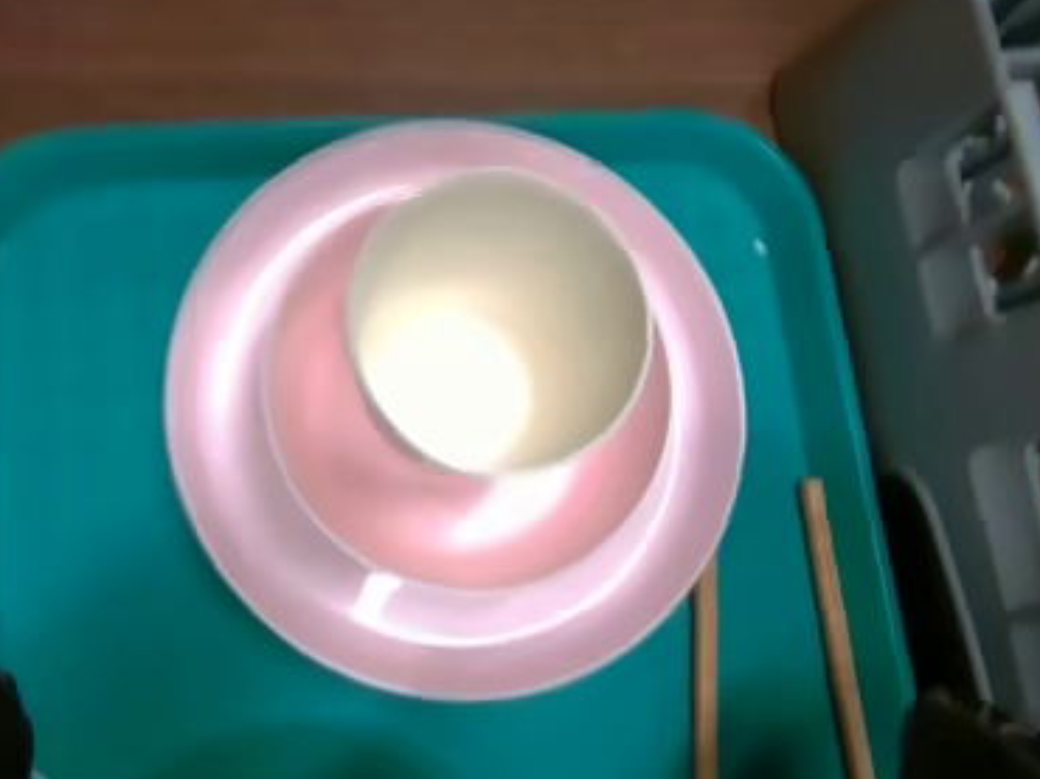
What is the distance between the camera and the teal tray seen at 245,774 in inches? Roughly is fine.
11 in
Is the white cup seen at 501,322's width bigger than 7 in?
No
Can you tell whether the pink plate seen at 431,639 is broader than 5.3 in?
Yes
